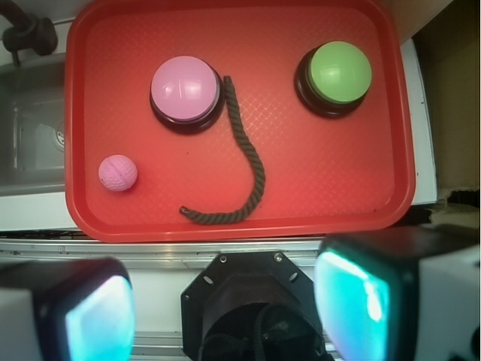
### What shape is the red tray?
Rectangle with rounded corners

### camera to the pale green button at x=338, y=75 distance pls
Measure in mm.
Somewhere near 276 millimeters.

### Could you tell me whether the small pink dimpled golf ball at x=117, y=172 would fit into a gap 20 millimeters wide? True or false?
false

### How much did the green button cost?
Can't tell from the photo

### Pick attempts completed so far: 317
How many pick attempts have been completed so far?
So far, 317 pick attempts have been completed.

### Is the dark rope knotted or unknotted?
Unknotted

